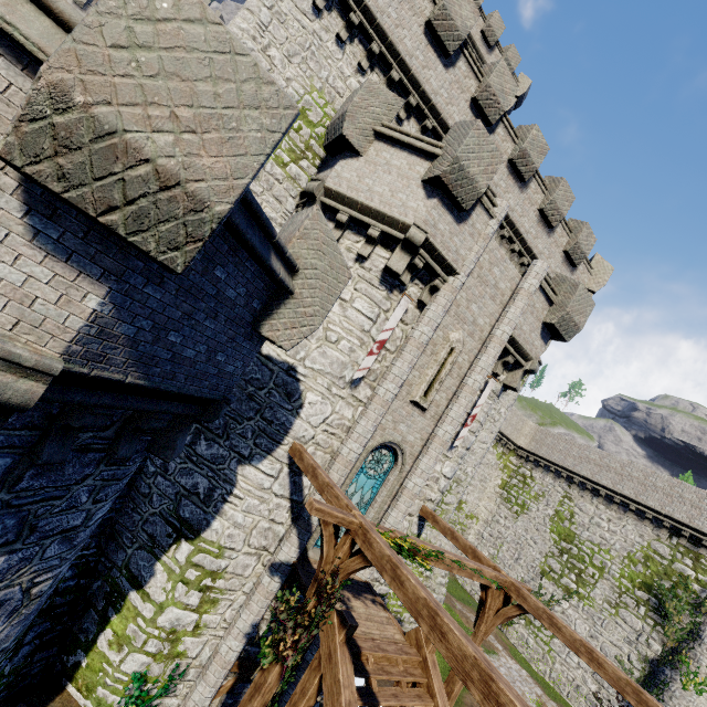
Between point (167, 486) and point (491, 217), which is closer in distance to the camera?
point (167, 486)

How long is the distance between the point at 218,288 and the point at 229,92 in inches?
88.8

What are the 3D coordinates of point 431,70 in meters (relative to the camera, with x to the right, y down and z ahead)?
(2.80, -10.20, 12.73)

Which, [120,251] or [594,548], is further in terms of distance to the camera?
[594,548]

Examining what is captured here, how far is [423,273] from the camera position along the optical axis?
10516 millimetres

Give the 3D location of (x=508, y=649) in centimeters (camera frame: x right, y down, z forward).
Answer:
(1045, 1989, 2380)

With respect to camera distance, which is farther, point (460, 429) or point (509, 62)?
point (509, 62)

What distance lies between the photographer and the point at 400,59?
12.1 meters

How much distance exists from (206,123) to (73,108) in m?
0.85

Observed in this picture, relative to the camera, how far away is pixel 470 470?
1864 centimetres

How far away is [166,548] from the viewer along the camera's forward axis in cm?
905

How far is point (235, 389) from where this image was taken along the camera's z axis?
978 cm

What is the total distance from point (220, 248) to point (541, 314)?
477 inches

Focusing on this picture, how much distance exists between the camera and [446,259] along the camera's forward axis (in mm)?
10125

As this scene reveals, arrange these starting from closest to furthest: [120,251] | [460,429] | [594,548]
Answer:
[120,251] → [460,429] → [594,548]

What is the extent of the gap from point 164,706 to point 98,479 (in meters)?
8.33

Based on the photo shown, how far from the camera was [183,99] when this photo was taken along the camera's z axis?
105 inches

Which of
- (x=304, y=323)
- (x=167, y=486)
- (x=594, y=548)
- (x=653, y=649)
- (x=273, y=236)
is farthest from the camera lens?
(x=594, y=548)

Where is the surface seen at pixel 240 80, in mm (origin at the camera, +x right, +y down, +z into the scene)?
(-905, -2186, 2826)

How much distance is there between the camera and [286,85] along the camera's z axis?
428 inches

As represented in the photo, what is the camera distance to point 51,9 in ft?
8.82

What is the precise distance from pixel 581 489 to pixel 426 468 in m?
24.8

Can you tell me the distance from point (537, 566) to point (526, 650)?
576 centimetres
